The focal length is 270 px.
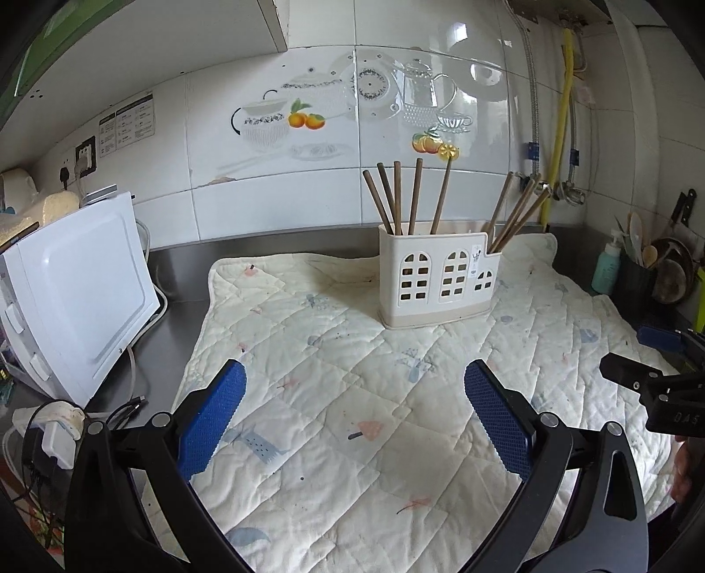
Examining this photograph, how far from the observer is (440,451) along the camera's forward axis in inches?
8.38

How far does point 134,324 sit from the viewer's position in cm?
35.9

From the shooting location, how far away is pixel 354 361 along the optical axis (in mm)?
336

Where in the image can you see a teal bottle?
(606, 269)

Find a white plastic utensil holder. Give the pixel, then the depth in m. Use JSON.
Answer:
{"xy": [438, 282], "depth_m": 0.371}

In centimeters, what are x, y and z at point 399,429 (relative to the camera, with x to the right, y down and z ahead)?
(4.4, 14.4, 24.1)

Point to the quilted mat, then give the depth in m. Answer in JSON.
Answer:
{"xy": [352, 396], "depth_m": 0.283}

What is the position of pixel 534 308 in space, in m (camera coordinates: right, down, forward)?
(0.329, 0.043, 0.420)

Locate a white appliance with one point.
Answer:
(74, 303)

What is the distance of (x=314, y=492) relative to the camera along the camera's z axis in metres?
0.180

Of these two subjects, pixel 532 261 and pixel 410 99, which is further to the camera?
pixel 532 261

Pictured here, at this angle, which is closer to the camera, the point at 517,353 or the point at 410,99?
the point at 517,353

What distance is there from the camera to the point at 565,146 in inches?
17.20

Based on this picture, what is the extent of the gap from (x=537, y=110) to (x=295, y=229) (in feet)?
1.887

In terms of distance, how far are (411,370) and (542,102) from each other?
0.659 m

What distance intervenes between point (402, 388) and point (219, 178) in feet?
1.531

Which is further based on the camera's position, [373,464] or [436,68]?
[436,68]

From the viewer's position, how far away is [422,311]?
39.0 centimetres

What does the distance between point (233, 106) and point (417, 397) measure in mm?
545

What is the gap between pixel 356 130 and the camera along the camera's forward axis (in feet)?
1.419

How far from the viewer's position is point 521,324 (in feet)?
1.251
